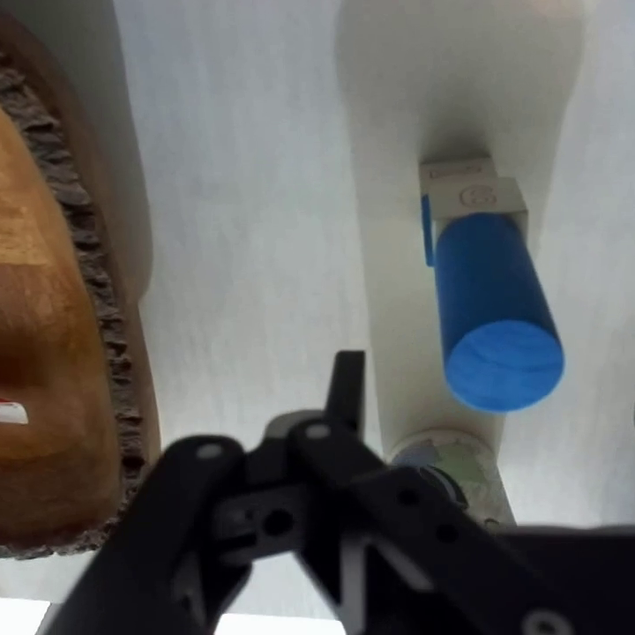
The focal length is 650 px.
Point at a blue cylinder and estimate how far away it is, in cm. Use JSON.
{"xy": [504, 358], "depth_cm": 15.7}
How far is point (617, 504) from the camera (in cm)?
36.0
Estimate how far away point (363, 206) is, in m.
0.262
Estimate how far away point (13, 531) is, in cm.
29.6
